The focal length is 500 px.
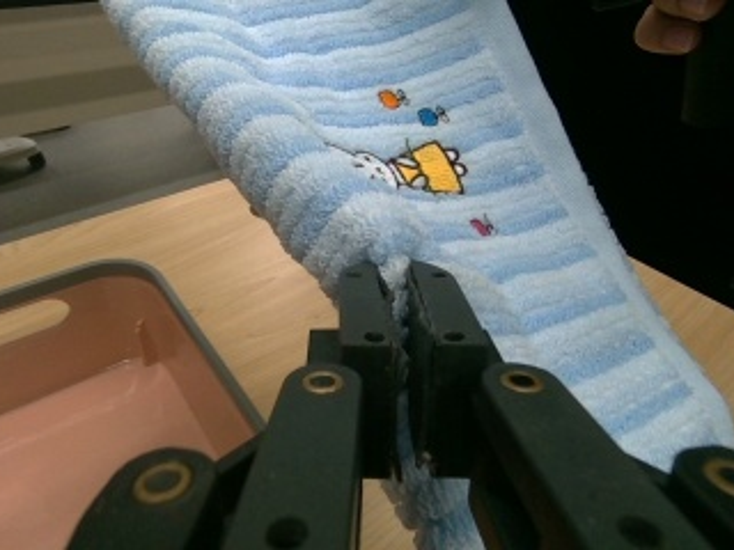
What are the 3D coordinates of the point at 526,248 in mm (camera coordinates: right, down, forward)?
(54, -9, 174)

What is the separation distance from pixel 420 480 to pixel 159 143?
2.073 meters

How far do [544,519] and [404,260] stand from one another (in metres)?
0.071

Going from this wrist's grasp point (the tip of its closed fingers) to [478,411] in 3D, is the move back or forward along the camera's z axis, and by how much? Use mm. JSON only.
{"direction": "back", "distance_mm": 40}

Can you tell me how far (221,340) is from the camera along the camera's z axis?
383 mm

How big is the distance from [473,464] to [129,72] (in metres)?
1.516

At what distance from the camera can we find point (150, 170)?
5.713 feet

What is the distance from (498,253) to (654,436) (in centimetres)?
7.0

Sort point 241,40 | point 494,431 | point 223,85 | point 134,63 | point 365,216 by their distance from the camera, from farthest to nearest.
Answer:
point 134,63 → point 241,40 → point 223,85 → point 365,216 → point 494,431

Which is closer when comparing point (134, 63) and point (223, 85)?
point (223, 85)

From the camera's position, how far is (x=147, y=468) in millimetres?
56

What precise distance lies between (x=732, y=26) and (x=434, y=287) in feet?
0.566

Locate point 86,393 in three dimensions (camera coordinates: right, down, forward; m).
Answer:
(-0.192, 0.081, 0.328)

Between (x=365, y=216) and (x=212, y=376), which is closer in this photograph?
(x=365, y=216)

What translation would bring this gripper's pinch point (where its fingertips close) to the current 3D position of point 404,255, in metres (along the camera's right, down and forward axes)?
(0.006, -0.012, 0.008)

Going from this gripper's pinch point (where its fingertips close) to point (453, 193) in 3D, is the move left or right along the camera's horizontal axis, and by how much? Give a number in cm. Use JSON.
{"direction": "right", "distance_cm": 2.6}

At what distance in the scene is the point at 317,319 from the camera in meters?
0.410

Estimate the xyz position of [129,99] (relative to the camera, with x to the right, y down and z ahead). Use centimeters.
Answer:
(-66.2, -49.0, 134.9)

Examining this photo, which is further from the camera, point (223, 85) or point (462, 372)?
point (223, 85)

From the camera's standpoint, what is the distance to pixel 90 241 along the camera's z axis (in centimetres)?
46.5

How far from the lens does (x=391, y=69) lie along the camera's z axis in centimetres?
19.1

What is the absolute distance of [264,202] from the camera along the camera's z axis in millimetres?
127

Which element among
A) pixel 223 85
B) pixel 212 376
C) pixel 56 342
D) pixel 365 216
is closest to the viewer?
pixel 365 216

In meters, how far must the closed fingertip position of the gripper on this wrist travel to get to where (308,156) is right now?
0.042

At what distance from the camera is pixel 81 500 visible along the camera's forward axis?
0.273 meters

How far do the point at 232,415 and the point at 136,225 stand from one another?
318mm

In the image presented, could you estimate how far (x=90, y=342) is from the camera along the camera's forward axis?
12.77 inches
